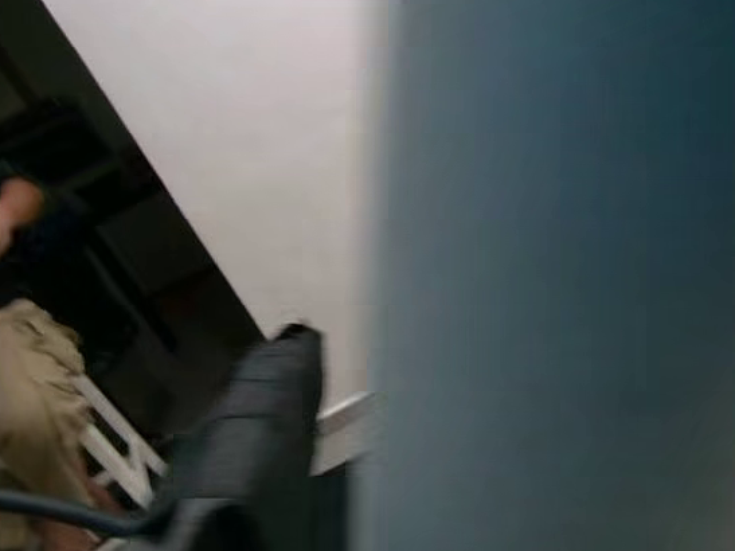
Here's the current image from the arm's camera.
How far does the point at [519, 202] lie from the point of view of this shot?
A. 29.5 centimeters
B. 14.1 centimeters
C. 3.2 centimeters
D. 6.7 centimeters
D
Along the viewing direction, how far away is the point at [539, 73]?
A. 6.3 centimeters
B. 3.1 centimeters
A
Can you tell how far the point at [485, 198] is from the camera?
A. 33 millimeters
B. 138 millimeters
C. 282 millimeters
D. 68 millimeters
D
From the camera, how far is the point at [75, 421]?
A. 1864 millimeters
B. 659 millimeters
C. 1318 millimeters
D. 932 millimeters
D
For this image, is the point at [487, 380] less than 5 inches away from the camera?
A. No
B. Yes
B
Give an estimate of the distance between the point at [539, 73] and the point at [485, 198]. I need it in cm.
1.6 centimeters
